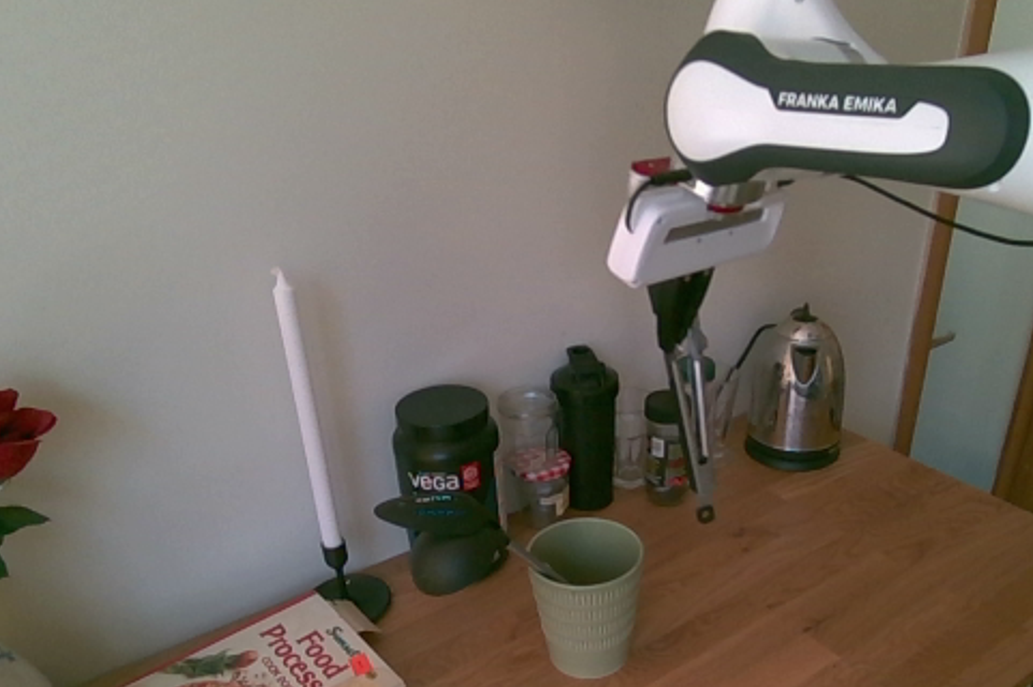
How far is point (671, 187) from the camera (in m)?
0.721
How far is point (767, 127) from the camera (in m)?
0.547
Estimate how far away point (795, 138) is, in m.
0.535
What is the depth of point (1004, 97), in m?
0.448
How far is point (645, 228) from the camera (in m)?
0.713
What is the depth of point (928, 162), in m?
0.479
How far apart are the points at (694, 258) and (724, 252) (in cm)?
4.3
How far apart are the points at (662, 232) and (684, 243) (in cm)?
3.7
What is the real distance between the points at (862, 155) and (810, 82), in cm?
5.8
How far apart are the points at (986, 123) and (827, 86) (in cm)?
10.0
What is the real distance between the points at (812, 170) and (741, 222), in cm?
26.4
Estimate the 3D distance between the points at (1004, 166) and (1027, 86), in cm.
4.0
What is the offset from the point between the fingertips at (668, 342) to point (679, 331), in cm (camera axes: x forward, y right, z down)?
-2.1, 0.9, -0.8
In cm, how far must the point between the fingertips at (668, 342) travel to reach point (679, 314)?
4.6
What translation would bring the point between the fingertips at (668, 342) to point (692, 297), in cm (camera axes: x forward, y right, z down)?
-4.4, 1.9, -3.8
